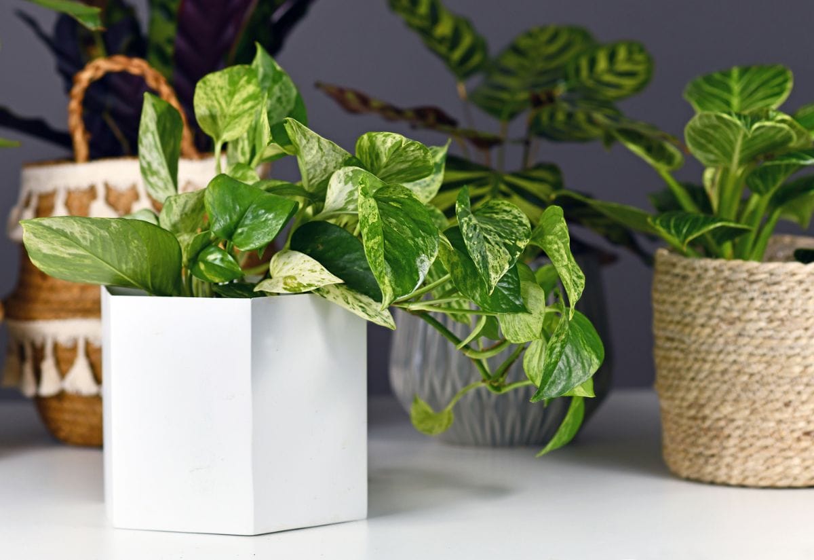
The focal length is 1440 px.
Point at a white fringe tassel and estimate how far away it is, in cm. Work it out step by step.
Position in the image: (49, 372)
Opposite edges: (48, 339), (49, 396)
Size in pixels = √((49 - 48)² + (396 - 339)²) = 57 px
Actual size ≈ 3.8 cm
Distance = focal length · actual size / size in pixels = 1440 · 3.8 / 57 = 96.0 cm
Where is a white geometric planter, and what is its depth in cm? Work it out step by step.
Position in the image: (233, 413)
Opposite edges: (104, 396), (365, 430)
Size in pixels = √((365 - 104)² + (430 - 396)²) = 263 px
Actual size ≈ 14.1 cm
Distance = focal length · actual size / size in pixels = 1440 · 14.1 / 263 = 77.2 cm
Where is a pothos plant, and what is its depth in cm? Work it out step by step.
Position in the image: (339, 238)
Opposite edges: (22, 222), (587, 320)
Size in pixels = √((587 - 22)² + (320 - 222)²) = 573 px
Actual size ≈ 29.8 cm
Distance = focal length · actual size / size in pixels = 1440 · 29.8 / 573 = 74.9 cm
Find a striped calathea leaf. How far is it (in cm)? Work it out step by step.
Position in the image: (410, 115)
Opposite edges: (317, 85), (502, 142)
Size in pixels = √((502 - 317)² + (142 - 85)²) = 194 px
Actual size ≈ 13.3 cm
Distance = focal length · actual size / size in pixels = 1440 · 13.3 / 194 = 98.7 cm
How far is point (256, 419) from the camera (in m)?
0.76
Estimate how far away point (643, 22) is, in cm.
127.4
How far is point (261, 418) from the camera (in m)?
0.76
